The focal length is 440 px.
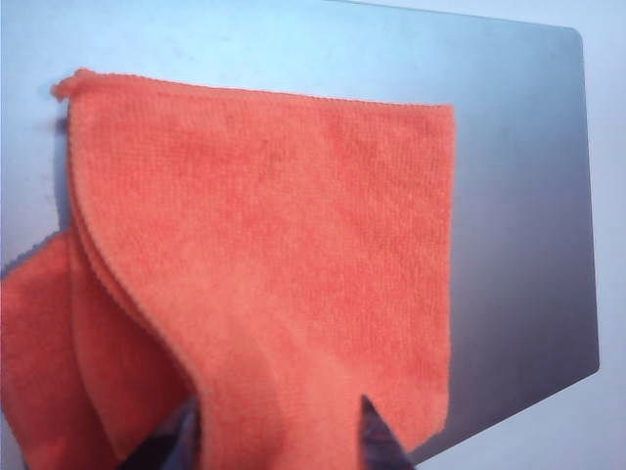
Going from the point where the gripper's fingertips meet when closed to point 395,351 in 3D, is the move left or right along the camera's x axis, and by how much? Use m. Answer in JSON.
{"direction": "right", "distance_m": 0.042}

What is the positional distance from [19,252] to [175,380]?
0.215ft

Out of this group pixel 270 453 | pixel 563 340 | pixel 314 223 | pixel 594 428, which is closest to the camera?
pixel 270 453

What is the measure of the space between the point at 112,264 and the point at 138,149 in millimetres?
38

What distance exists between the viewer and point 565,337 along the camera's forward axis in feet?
0.949

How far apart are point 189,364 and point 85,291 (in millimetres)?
40

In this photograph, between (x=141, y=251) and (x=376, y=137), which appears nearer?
(x=141, y=251)

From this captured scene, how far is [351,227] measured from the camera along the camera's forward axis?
0.613 ft

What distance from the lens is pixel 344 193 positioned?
7.25 inches

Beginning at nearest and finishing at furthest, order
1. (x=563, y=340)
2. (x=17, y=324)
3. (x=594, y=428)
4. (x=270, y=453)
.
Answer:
(x=17, y=324), (x=270, y=453), (x=563, y=340), (x=594, y=428)

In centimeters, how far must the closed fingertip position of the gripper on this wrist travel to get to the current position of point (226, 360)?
6.4

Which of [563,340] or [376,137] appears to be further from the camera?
[563,340]

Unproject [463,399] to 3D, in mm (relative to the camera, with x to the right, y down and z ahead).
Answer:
(78, 90, 245)

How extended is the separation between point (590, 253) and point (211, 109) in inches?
10.55

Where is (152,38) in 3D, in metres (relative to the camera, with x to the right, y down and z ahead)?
(-0.061, -0.071, 0.161)

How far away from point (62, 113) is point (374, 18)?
13.9 cm

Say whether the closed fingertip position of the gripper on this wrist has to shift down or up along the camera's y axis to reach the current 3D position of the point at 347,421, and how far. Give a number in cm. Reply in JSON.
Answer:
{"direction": "down", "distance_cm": 3.8}

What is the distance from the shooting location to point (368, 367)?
0.191m

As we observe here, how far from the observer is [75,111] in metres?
0.134

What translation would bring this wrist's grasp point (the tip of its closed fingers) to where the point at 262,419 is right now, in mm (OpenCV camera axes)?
(-11, 27, 62)

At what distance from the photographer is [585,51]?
0.320 m

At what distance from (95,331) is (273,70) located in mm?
119

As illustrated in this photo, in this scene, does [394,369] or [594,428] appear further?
[594,428]

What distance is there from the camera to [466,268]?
0.796ft

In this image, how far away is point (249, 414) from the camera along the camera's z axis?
0.507ft

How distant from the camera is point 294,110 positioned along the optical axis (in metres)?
0.171

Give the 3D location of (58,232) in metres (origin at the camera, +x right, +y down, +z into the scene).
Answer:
(-0.088, -0.001, 0.149)
